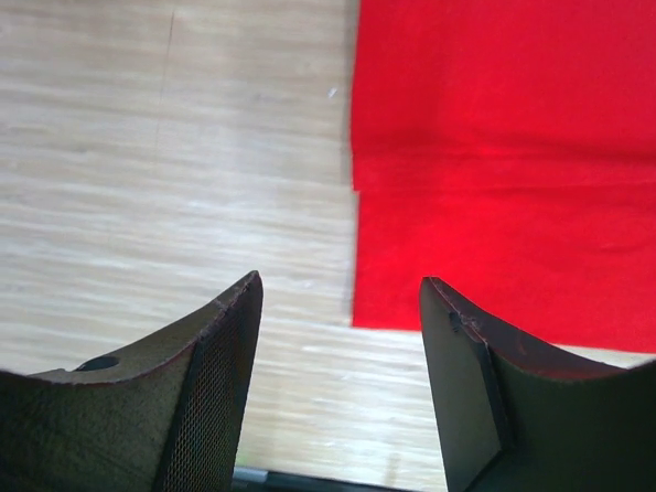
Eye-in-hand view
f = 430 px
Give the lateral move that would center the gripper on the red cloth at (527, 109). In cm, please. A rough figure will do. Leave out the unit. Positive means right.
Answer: 11
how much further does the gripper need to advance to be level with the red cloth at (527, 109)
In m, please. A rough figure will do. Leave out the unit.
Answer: 0.14
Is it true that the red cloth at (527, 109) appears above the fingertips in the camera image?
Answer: yes
